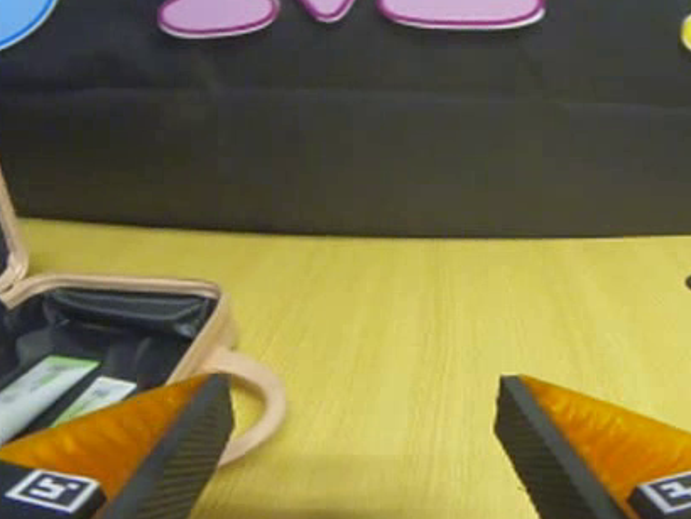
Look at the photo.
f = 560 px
is the camera less than 300 millimeters away from the spot at pixel [117, 393]
Yes or no?
Answer: No.
Which sits in front relative to the camera, the spot at pixel [330, 300] or the spot at pixel [156, 315]? Answer in a sentence.
Answer: That's the spot at pixel [156, 315].
The spot at pixel [38, 125] is how far from the camera? Measure in mm. Tell me briefly.
Answer: Roughly 558 millimeters from the viewpoint.
Report the depth value at the spot at pixel [326, 430]. Measure in mm. Tell me briefly.
Answer: Around 395 millimeters.
Can you tell how far the spot at pixel [291, 215] is from the camera? Measure in mm. Tell me briefly.
Answer: 636 millimeters or so.
Quick one: depth of the spot at pixel [637, 161]? Measure in mm. Tell me briefly.
Answer: Estimated at 541 millimeters.
